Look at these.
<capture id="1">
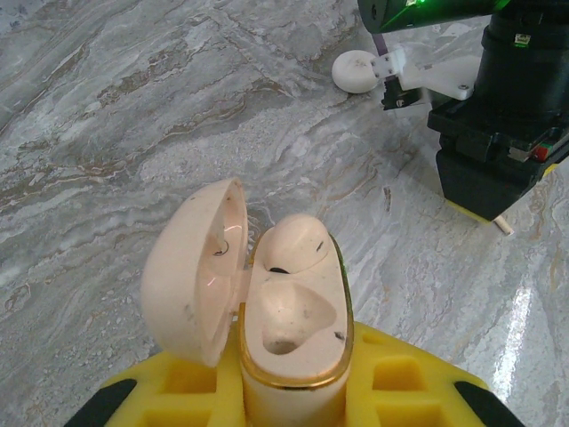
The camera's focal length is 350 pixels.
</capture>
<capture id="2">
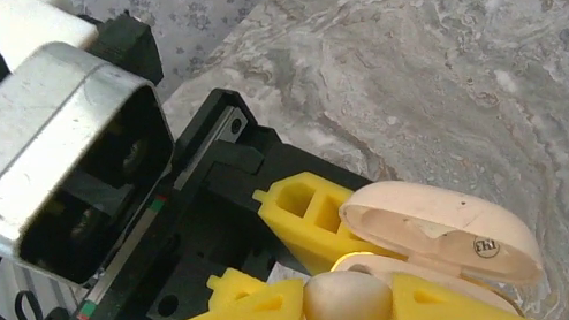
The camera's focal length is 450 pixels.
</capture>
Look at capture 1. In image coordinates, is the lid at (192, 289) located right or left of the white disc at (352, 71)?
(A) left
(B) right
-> A
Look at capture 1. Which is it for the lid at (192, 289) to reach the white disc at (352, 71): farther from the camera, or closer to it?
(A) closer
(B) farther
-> B
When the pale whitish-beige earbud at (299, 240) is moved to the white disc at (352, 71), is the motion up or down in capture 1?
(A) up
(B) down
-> A
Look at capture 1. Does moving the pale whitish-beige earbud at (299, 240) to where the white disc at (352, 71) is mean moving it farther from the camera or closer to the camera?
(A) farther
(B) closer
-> A
